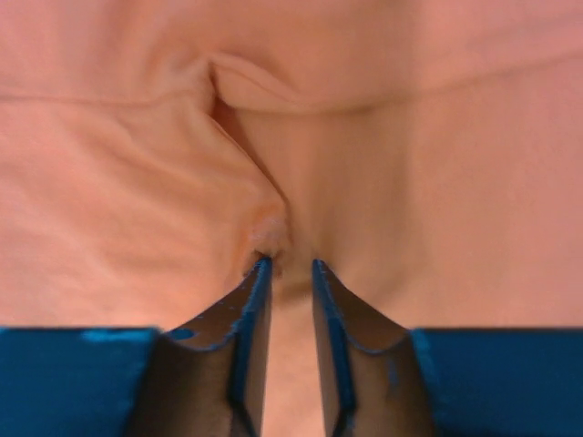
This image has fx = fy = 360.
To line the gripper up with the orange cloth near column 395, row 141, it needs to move 3.8 cm to the right.
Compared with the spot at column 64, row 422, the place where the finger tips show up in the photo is higher.
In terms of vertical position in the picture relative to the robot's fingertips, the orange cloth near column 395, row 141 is further up.
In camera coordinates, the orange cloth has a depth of 13.0 cm.
